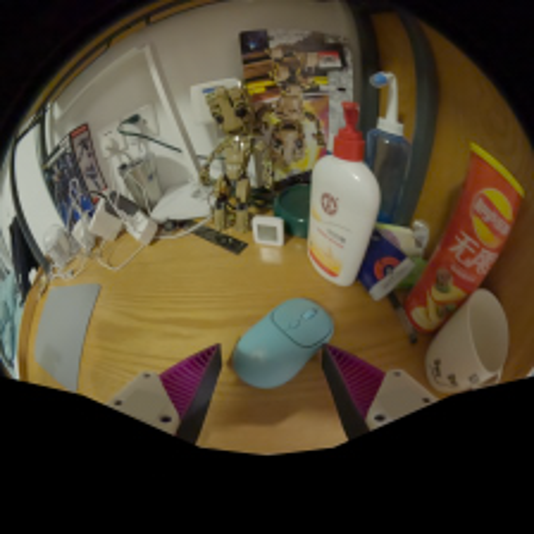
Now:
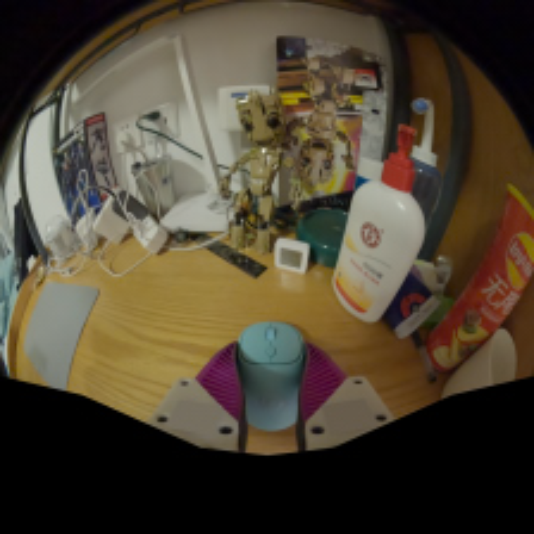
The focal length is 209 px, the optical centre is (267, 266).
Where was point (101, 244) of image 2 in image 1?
[98, 243]
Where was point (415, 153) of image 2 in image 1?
[381, 125]
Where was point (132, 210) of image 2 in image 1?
[123, 208]
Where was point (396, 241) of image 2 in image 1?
[352, 207]
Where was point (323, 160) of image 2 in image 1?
[294, 141]
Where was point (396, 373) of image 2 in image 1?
[375, 333]
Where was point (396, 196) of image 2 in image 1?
[349, 167]
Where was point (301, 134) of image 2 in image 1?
[271, 119]
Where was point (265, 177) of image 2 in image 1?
[239, 163]
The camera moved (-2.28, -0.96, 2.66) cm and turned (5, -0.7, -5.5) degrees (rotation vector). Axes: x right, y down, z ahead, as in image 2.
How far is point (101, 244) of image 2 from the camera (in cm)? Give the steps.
In image 1: (98, 243)
Lens distortion: too large to triangulate
Estimated depth: about 34.9 cm
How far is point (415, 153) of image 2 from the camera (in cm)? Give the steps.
In image 1: (381, 125)
Lens distortion: too large to triangulate
Estimated depth: about 19.6 cm
